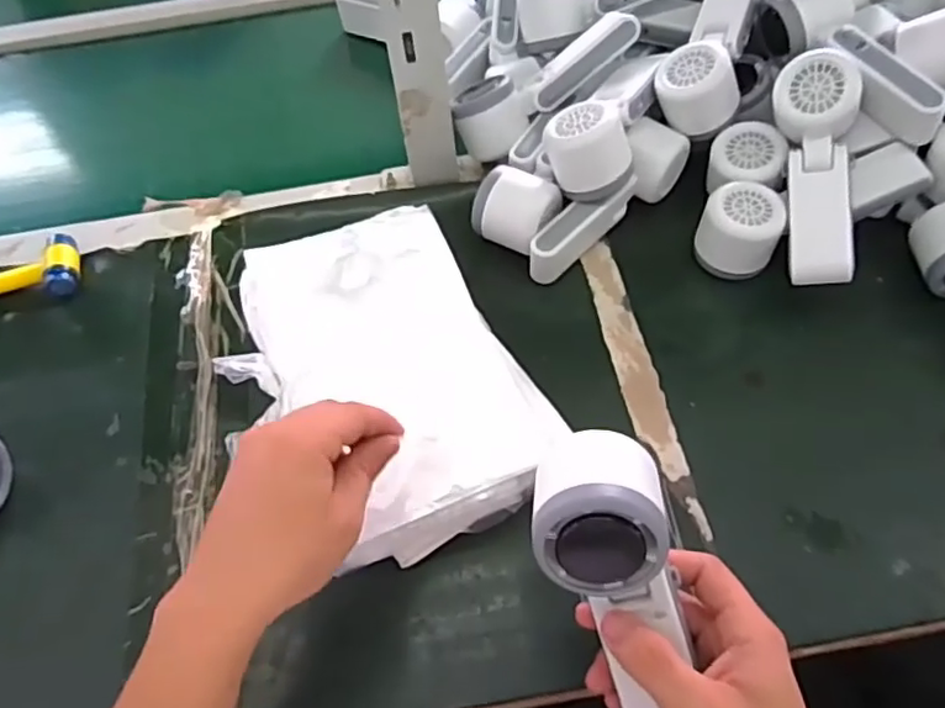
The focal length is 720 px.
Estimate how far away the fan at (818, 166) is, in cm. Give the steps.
Endpoints: (816, 49), (816, 285)
True size ≈ 17.1 cm
Size in the image = 285 − 49 = 236 px
Depth = focal length × true size / size in the image = 720 × 17.1 / 236 = 52.2 cm
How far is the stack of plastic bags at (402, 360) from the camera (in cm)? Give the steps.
Endpoints: (295, 241), (475, 532)
True size ≈ 23.5 cm
Size in the image = √((475 − 295)² + (532 − 241)²) = 342 px
Depth = focal length × true size / size in the image = 720 × 23.5 / 342 = 49.5 cm
